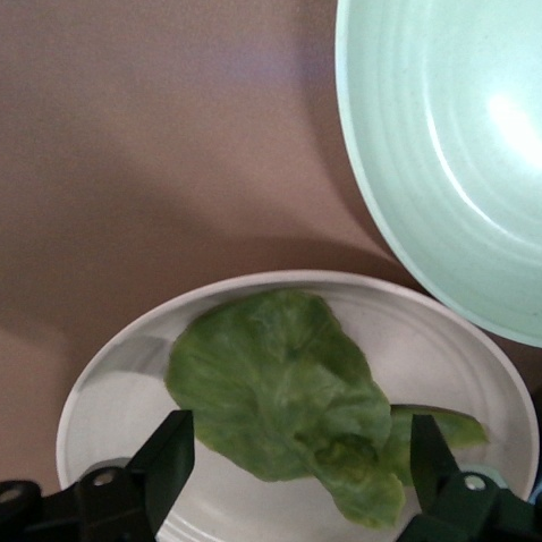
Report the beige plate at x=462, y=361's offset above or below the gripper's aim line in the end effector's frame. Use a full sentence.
The up/down offset of the beige plate at x=462, y=361 from the tool axis, in the end effector's frame, is 0.9 in up.
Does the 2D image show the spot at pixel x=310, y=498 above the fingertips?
Nope.
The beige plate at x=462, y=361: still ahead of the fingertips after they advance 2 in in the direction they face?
Nope
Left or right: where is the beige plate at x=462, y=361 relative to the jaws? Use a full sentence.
To line up with the beige plate at x=462, y=361, the gripper must shift right.
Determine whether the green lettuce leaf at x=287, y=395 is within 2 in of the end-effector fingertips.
Yep
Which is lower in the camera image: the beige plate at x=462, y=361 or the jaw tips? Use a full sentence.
The jaw tips are lower in the camera image.
